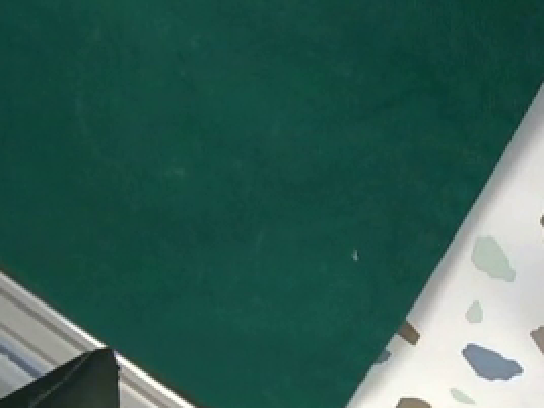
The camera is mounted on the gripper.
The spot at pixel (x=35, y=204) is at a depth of 0.33 metres.
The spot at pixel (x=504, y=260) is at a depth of 0.21 metres.
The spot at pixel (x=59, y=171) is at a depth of 0.31 metres.
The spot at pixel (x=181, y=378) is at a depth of 0.34 metres.
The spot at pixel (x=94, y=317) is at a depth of 0.35 metres.
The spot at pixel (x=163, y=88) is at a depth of 0.25 metres.
